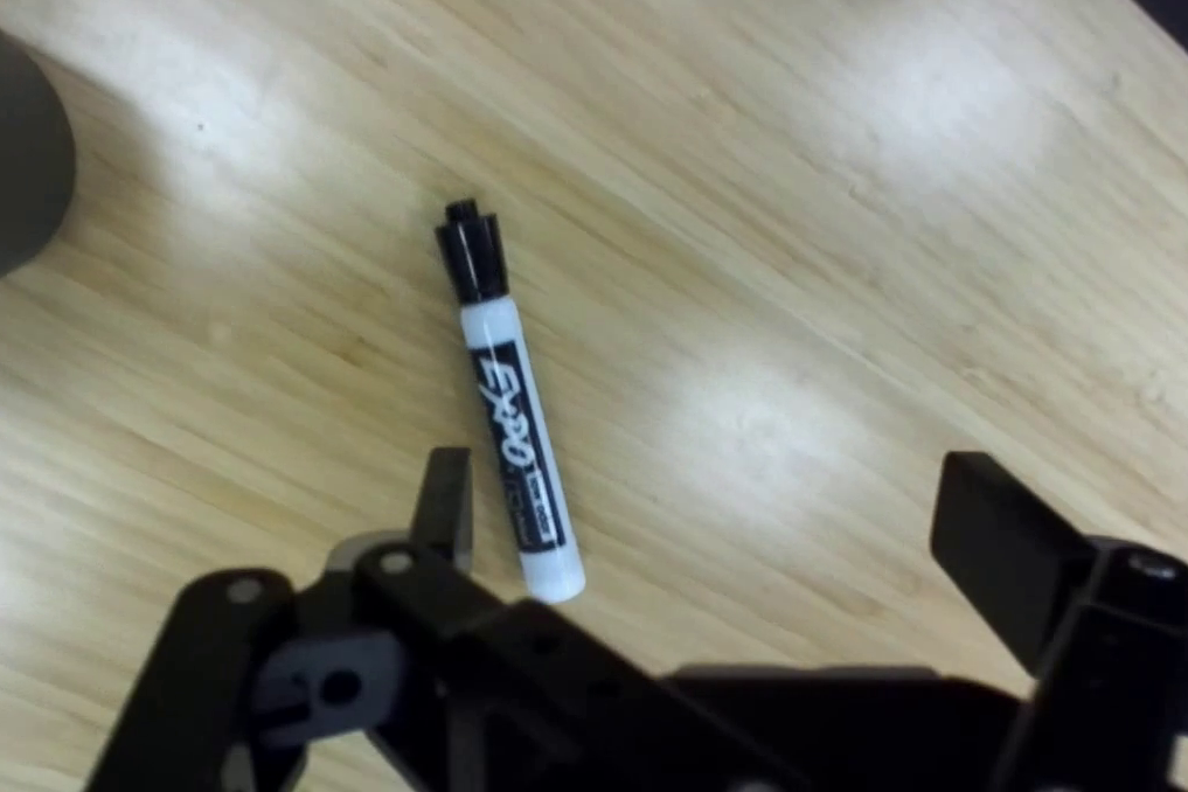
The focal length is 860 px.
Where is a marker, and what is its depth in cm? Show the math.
Pixel: (518, 430)
Opposite edges: (460, 200), (562, 601)
Span in the image = √((562 − 460)² + (601 − 200)²) = 414 px
Real span ≈ 12.0 cm
Depth = focal length × real span / span in the image = 860 × 12.0 / 414 = 24.9 cm
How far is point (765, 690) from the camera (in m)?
0.094
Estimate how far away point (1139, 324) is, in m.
0.309
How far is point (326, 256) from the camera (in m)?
0.243
